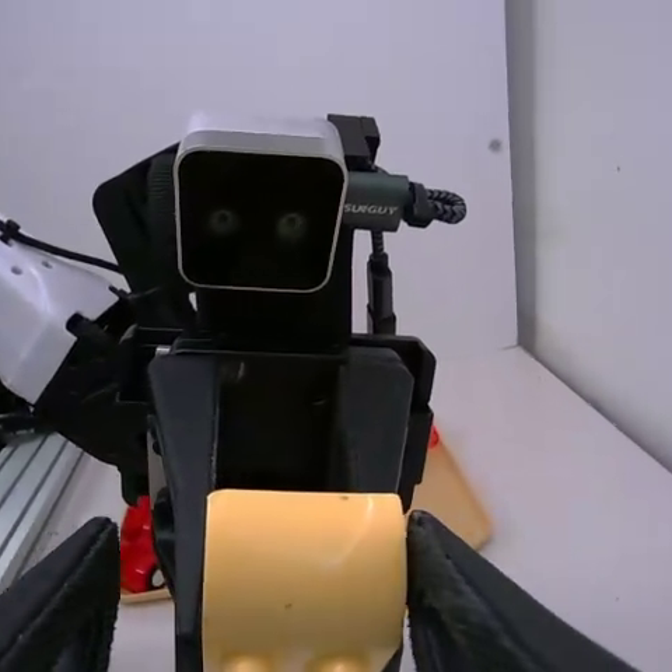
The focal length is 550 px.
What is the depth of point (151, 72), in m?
0.72
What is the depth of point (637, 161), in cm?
55.0
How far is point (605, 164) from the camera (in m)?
0.60
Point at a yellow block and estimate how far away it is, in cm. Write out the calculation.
Pixel: (304, 574)
Edges: (203, 581), (406, 581)
Apparent span = 406 - 203 = 203 px
Actual span ≈ 3.2 cm
Depth = focal length * actual span / apparent span = 550 * 3.2 / 203 = 8.7 cm
